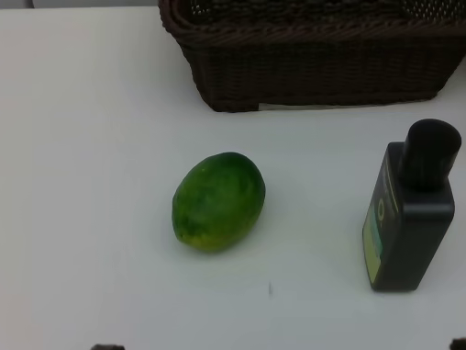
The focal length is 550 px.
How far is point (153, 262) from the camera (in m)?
0.433
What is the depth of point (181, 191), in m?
0.401
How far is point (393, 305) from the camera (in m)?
0.425
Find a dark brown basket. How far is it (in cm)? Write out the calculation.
Position in the image: (290, 52)
Edge pixels: (184, 56), (463, 56)
Apparent size = 463 - 184 = 279 px
Physical size ~ 24.4 cm
Distance = focal length * physical size / apparent size = 550 * 24.4 / 279 = 48.1 cm
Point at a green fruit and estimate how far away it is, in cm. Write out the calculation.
Position in the image: (218, 199)
Edge pixels: (195, 247), (242, 154)
Apparent size = sqrt((242 - 195)**2 + (247 - 154)**2) = 104 px
Physical size ~ 8.1 cm
Distance = focal length * physical size / apparent size = 550 * 8.1 / 104 = 42.8 cm
